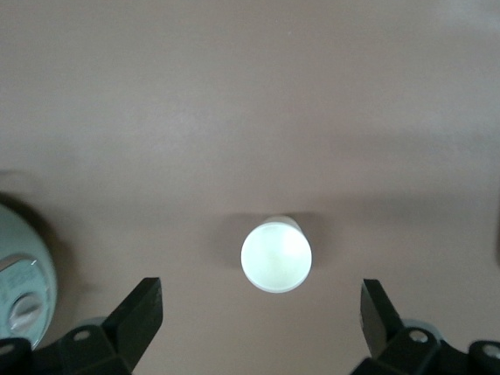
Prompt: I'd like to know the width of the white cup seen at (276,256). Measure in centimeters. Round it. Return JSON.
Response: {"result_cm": 8}

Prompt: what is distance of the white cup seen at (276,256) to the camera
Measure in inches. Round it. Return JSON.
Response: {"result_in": 15}

